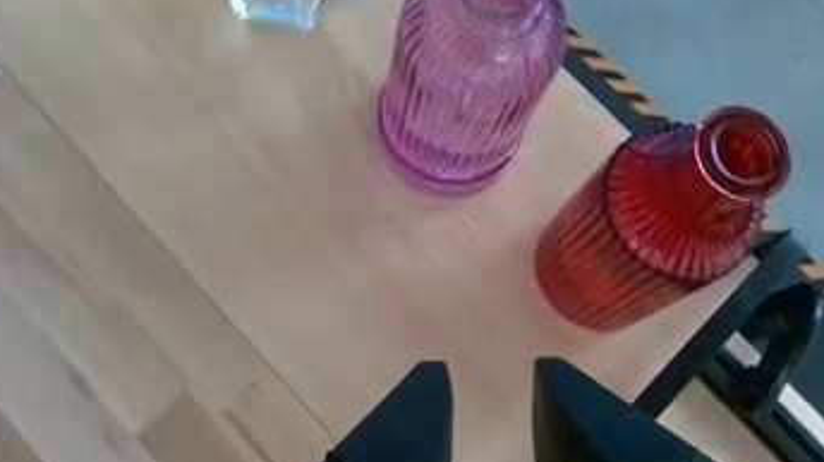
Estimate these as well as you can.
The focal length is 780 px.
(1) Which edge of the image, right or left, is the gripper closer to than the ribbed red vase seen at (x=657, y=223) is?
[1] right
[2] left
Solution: 2
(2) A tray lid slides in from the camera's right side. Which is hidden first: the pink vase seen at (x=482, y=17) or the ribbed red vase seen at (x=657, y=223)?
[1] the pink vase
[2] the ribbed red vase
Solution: 2
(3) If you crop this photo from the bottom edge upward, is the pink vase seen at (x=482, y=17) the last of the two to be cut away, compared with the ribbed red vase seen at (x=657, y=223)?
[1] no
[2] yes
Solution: 2
